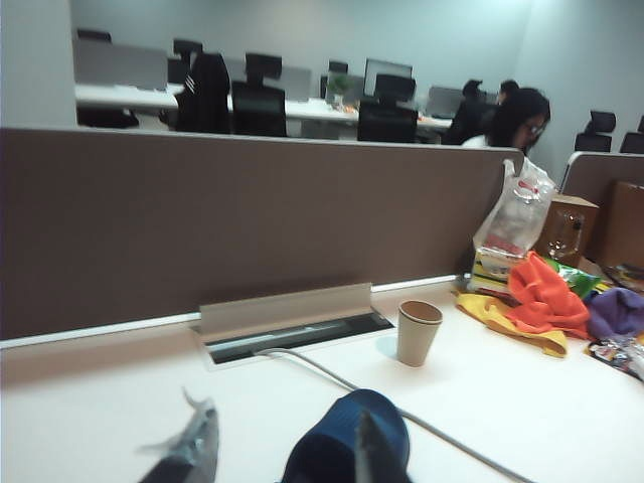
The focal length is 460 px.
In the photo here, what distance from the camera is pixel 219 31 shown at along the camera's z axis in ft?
12.698

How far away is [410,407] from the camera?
0.717 m

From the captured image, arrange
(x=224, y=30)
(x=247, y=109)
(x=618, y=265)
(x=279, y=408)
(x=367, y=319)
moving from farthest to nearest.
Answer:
1. (x=224, y=30)
2. (x=247, y=109)
3. (x=618, y=265)
4. (x=367, y=319)
5. (x=279, y=408)

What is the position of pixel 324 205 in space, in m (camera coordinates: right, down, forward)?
(-0.012, -0.070, 0.864)

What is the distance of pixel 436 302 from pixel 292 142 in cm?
52.1

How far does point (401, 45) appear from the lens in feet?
14.271

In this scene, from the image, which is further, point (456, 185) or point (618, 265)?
point (618, 265)

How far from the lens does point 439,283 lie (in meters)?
1.151

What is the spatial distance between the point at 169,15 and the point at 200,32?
26.2cm

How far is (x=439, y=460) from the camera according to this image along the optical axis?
626mm

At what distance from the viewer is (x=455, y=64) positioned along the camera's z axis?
4586 mm

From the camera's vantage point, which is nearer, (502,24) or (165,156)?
(165,156)

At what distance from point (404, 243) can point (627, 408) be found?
19.83 inches

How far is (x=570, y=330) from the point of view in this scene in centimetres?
98.7

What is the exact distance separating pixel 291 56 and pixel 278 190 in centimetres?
367.0

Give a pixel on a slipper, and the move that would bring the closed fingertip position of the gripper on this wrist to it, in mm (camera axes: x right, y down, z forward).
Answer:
(338, 428), offset (18, 166, 408)

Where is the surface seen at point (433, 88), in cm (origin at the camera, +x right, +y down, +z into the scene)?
(98.5, -148.8, 440.4)

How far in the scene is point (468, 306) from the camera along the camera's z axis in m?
1.027

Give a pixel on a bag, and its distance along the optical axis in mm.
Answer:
[543,298], 991 mm
